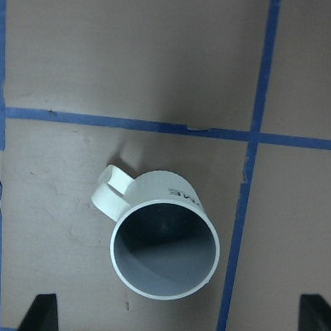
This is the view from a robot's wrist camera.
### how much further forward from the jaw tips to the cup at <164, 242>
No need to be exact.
0.23 m.

